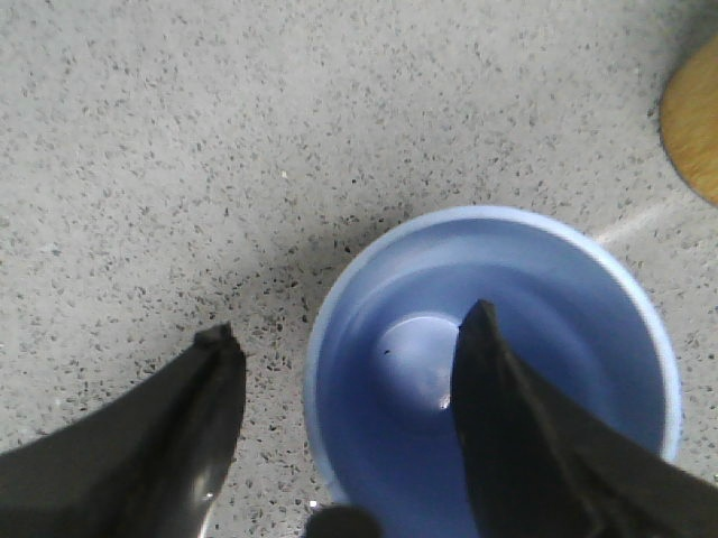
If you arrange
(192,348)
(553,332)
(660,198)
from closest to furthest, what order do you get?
(192,348)
(553,332)
(660,198)

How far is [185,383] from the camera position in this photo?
8.8 cm

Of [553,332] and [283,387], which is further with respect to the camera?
[283,387]

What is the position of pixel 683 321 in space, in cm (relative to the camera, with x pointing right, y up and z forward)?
(12.9, -3.1, 22.2)

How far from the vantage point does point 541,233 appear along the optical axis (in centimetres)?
12.2

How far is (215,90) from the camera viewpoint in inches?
9.62

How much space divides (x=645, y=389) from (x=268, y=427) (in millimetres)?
141

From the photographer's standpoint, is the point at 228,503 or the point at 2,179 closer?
the point at 228,503

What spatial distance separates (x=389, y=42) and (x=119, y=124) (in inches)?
4.91

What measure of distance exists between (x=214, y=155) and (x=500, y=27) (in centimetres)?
14.0

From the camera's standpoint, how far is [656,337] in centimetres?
11.5

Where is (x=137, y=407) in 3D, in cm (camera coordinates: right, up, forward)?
(-3.2, -2.4, 8.1)

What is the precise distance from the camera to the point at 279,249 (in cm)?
22.9

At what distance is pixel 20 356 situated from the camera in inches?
8.66

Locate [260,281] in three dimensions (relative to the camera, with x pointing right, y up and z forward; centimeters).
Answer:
(-4.1, -1.6, 22.6)

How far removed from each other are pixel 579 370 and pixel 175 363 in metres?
0.101

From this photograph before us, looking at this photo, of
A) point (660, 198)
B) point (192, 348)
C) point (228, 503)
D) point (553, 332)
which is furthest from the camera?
point (660, 198)

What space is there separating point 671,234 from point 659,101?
0.196ft

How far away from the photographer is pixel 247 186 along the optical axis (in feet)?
0.770

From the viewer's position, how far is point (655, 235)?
0.229 meters

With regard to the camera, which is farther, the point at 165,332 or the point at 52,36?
the point at 52,36

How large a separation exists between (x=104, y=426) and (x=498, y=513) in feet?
0.203

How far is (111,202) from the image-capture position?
0.233 metres
